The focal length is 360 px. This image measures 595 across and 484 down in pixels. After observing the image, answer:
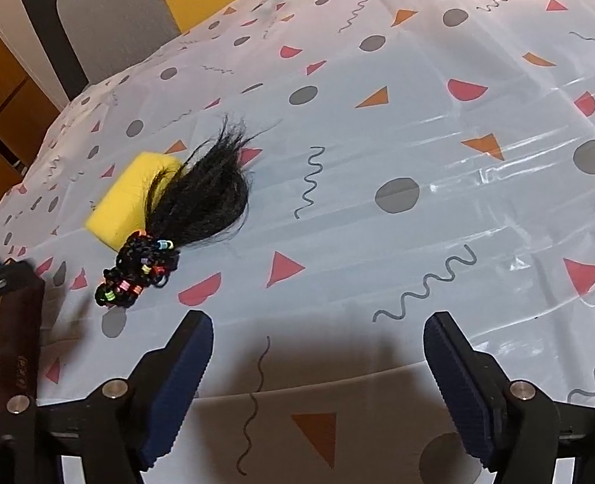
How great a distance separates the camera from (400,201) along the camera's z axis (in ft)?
0.758

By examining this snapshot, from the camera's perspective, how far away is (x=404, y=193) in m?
0.233

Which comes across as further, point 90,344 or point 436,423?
point 90,344

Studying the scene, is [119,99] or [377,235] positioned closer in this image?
[377,235]

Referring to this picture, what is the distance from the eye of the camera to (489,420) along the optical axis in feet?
0.215

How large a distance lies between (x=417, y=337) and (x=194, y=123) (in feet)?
1.130

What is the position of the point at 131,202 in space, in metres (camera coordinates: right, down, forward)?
(-0.148, -0.033, 0.298)

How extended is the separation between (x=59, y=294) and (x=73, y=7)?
94.9 cm

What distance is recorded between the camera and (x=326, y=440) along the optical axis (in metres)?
0.168

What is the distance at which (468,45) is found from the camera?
10.47 inches

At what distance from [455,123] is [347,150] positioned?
0.289 ft

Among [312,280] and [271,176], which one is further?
[271,176]

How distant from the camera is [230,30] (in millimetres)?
583

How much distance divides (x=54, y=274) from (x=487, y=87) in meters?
0.478

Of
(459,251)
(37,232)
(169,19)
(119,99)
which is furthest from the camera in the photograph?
(169,19)

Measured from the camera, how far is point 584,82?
208mm

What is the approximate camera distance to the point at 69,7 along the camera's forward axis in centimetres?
75.1

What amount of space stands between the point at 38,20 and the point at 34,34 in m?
0.251

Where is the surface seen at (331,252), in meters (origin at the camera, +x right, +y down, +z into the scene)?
(0.022, 0.007, 0.232)

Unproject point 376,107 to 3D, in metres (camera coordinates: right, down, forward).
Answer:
(0.067, -0.114, 0.289)

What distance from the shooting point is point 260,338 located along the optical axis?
0.216m

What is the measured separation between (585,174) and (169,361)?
246 mm

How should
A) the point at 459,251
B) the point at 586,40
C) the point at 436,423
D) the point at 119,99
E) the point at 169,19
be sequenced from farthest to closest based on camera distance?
the point at 169,19
the point at 119,99
the point at 586,40
the point at 459,251
the point at 436,423
